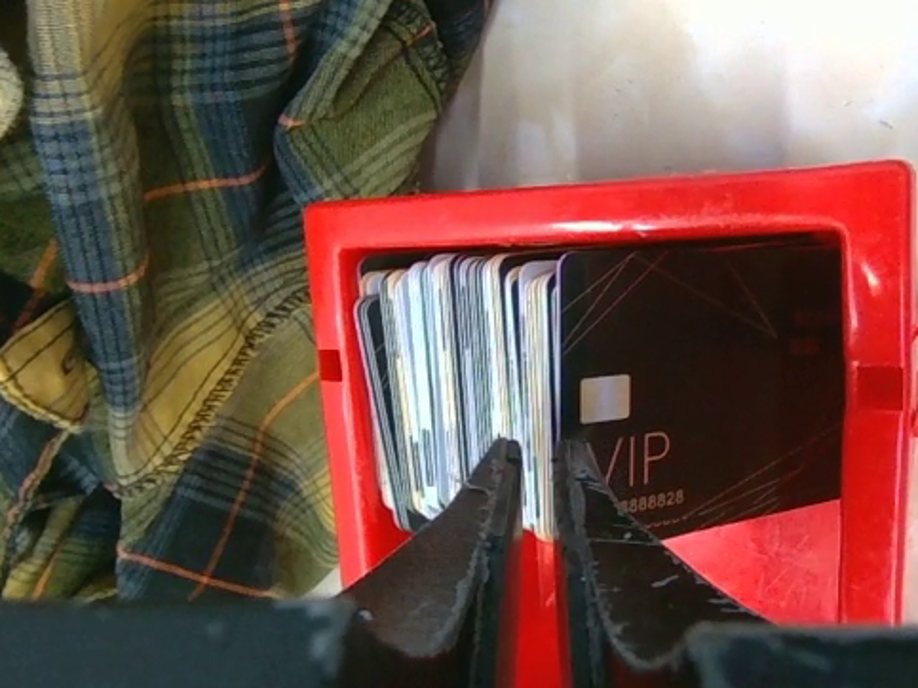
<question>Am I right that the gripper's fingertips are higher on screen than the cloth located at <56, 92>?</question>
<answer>no</answer>
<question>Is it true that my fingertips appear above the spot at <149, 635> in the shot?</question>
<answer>yes</answer>
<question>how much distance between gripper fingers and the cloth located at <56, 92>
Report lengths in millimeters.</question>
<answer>approx 108 millimeters</answer>
